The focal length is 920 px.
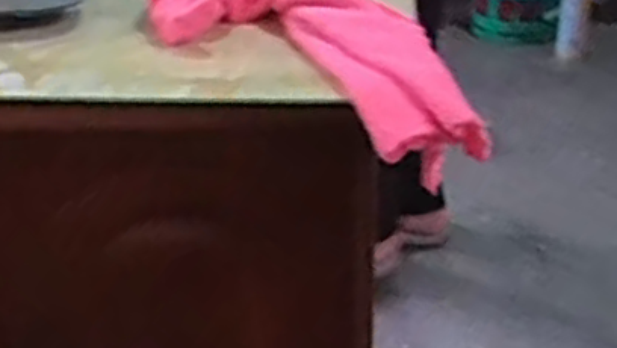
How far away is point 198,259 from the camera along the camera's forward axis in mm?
803

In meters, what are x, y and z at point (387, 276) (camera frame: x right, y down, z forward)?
(0.168, 0.217, 1.958)

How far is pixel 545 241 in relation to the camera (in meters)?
2.301

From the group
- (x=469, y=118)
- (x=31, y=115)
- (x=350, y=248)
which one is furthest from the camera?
(x=350, y=248)

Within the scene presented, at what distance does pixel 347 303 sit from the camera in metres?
0.834

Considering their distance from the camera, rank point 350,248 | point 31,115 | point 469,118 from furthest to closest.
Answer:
point 350,248 → point 31,115 → point 469,118

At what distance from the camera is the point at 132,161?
72.1 cm

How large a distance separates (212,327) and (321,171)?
230 mm

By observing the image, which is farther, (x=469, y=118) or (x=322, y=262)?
(x=322, y=262)

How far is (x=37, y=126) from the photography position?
0.703 metres

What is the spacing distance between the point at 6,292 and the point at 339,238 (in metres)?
0.308

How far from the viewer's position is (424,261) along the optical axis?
1.997m

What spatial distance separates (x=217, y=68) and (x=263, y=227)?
14.6cm

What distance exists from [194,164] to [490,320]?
1.263m

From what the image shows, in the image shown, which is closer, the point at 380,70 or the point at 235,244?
the point at 380,70

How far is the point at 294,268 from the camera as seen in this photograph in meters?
0.808

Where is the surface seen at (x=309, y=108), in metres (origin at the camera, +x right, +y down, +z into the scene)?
(0.000, -0.046, 0.646)

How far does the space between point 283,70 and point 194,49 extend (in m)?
0.083

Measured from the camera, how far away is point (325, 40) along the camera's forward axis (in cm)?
69.8

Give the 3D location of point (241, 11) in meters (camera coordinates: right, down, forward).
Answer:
(-0.057, -0.138, 0.776)

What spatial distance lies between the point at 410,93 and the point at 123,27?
0.942 feet

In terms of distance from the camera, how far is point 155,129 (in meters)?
0.690
